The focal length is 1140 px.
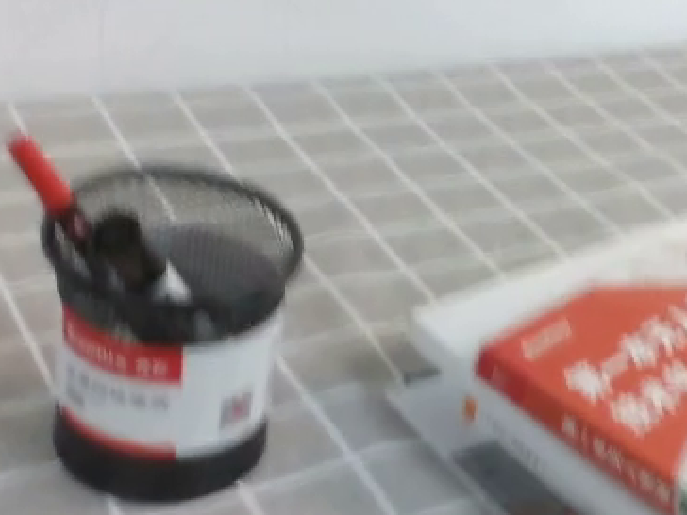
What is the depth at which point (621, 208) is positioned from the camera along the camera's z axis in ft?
2.222

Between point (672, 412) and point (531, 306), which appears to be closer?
point (672, 412)

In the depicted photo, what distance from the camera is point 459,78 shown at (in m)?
0.806

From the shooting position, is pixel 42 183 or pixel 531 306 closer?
pixel 42 183

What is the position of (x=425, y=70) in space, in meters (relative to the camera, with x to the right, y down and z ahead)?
(0.058, -0.131, 0.807)

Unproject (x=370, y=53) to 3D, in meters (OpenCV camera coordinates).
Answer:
(0.019, -0.140, 0.796)

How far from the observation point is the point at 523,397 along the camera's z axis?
1.453 feet

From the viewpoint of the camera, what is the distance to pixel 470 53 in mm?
839

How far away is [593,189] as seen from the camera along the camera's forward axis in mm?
691

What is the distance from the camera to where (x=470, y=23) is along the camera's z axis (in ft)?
2.701

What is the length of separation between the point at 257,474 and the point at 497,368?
104 millimetres

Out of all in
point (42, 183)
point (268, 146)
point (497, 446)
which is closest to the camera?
point (42, 183)

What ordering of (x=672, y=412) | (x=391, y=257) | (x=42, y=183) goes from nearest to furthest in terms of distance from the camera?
(x=42, y=183) → (x=672, y=412) → (x=391, y=257)

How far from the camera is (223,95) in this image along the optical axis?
731 millimetres

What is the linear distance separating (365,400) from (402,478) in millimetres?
49

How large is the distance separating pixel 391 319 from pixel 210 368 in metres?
0.166

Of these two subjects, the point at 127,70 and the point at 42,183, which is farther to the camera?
the point at 127,70

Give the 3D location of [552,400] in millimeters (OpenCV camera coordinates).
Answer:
(80, 55, 434)

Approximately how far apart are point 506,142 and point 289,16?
0.531 ft

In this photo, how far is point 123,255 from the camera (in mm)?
376

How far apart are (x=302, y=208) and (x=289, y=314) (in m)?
0.100

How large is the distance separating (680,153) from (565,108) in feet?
0.281

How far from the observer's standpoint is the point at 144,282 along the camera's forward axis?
1.251 feet
